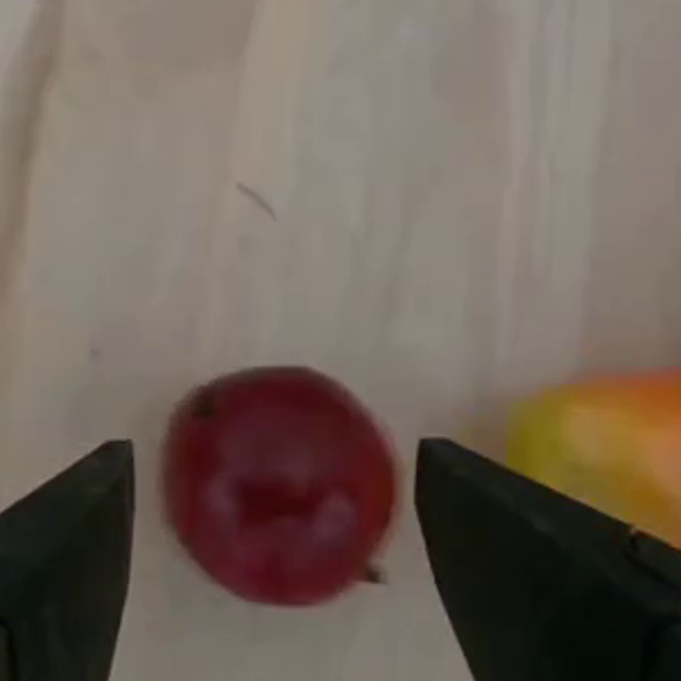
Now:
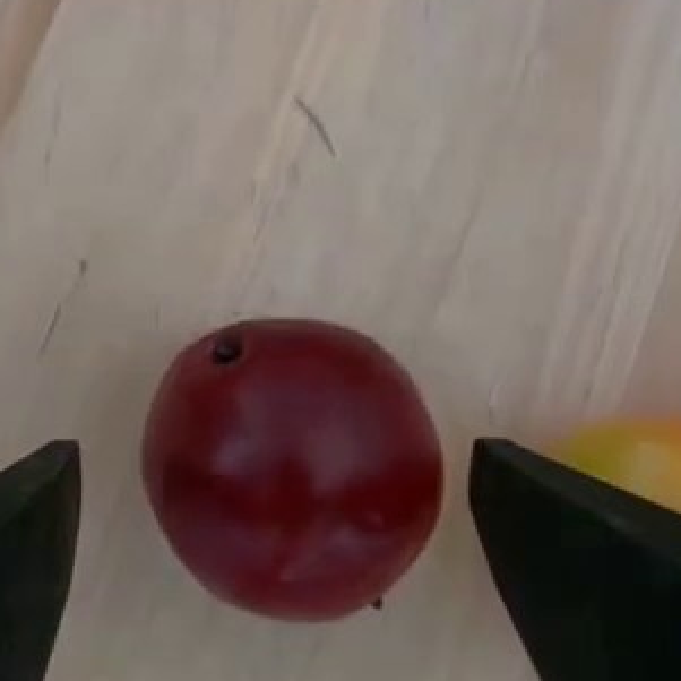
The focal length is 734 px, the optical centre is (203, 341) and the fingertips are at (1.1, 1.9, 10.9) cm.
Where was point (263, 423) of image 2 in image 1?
[242, 459]
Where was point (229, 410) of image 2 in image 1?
[214, 453]
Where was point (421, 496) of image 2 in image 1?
[378, 496]
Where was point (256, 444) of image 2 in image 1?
[239, 475]
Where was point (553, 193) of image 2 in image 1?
[471, 203]
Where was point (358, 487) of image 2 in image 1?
[325, 495]
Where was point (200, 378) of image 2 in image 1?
[190, 431]
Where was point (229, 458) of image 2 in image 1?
[220, 488]
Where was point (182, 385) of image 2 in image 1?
[178, 436]
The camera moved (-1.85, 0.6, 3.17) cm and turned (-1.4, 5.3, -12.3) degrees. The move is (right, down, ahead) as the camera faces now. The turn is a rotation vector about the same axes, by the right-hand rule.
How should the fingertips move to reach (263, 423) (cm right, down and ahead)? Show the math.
Match in image 1: (242, 459)
Lens distortion: small
With the camera's turn undone = (242, 459) rotated by (1.4, -5.3, 12.3) degrees = (150, 439)
Parallax in x = 150 − 263 = -113 px
Pixels from centre = 150 − 203 = -53 px
Depth = (focal length × move right − pixels from centre × move ahead) ÷ parallax = (734 × (-1.85) − (-53) × 3.17) ÷ (-113) = (-1357.9 − (-168.01)) ÷ (-113) = -1189.89 ÷ (-113) = 10.5 cm
Right of the camera = (x − centre x) × depth ÷ focal length = (263 − 203) × 10.5 ÷ 734 = 0.9 cm
Down from the camera = (y − centre y) × depth ÷ focal length = (423 − 341) × 10.5 ÷ 734 = 1.2 cm
Offset = (right, down, depth) − fingertips = (0.9, 1.2, 10.5) − (1.1, 1.9, 10.9) = (-0.2, -0.7, -0.4) cm
Between the fingers? yes
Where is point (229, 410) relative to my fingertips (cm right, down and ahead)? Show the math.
Match in image 1: (214, 453)
Lens distortion: small
With the camera's turn undone = (214, 453) rotated by (1.4, -5.3, 12.3) degrees = (124, 428)
Parallax in x = 124 − 229 = -105 px
Pixels from centre = 124 − 203 = -79 px
Depth = (focal length × move right − pixels from centre × move ahead) ÷ parallax = (734 × (-1.85) − (-79) × 3.17) ÷ (-105) = (-1357.9 − (-250.43)) ÷ (-105) = -1107.47 ÷ (-105) = 10.5 cm
Right of the camera = (x − centre x) × depth ÷ focal length = (229 − 203) × 10.5 ÷ 734 = 0.4 cm
Down from the camera = (y − centre y) × depth ÷ focal length = (410 − 341) × 10.5 ÷ 734 = 1.0 cm
Offset = (right, down, depth) − fingertips = (0.4, 1.0, 10.5) − (1.1, 1.9, 10.9) = (-0.7, -0.9, -0.4) cm
Between the fingers? yes
